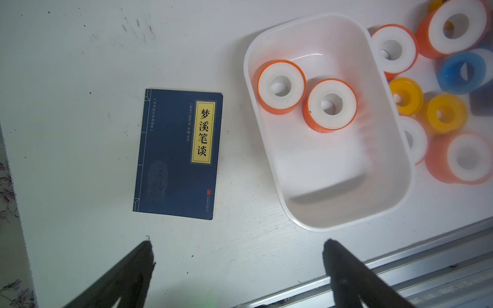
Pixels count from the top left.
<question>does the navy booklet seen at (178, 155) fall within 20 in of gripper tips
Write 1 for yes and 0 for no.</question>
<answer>1</answer>
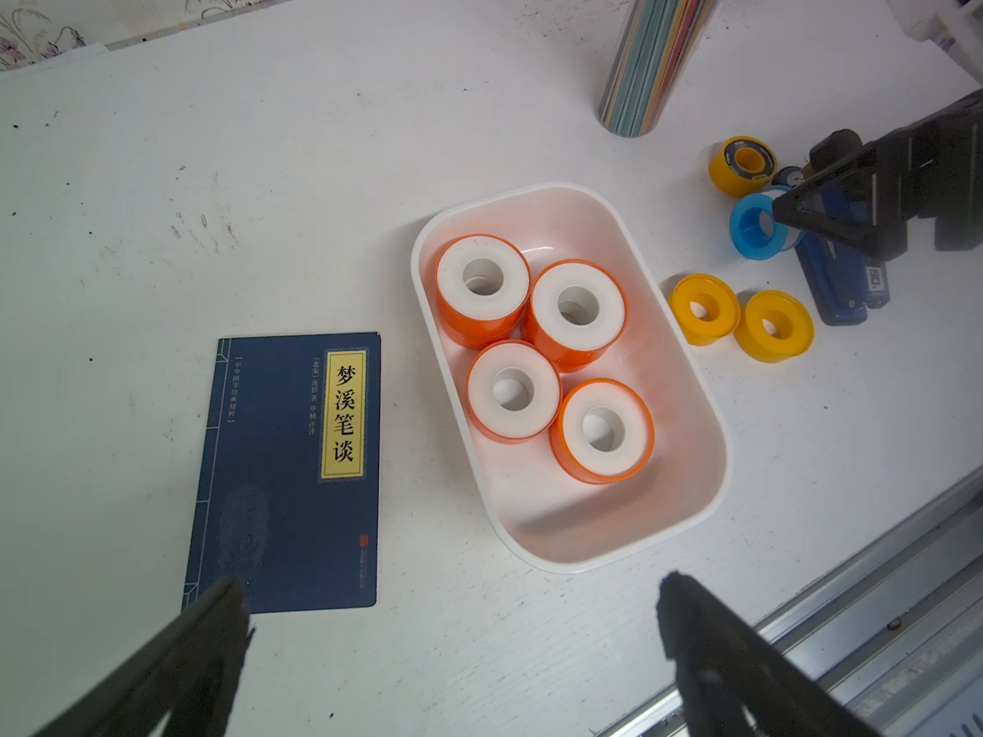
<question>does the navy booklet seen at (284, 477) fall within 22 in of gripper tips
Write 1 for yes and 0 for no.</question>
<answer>1</answer>
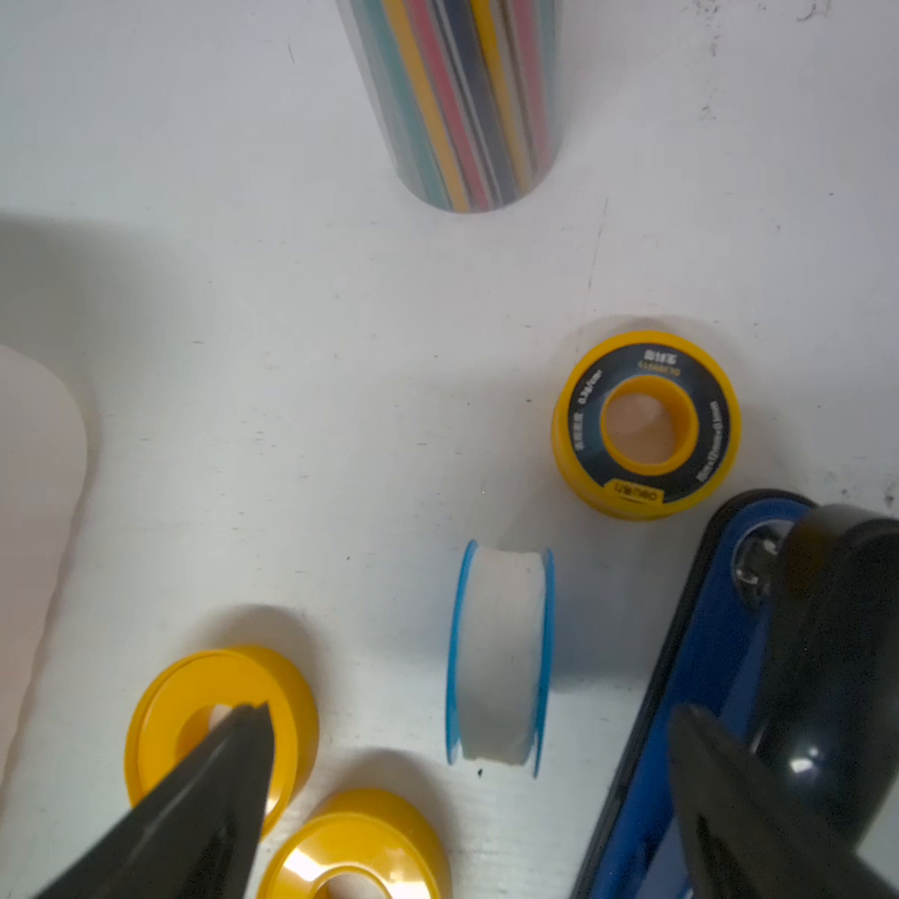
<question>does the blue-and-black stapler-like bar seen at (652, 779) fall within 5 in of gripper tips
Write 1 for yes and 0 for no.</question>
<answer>1</answer>
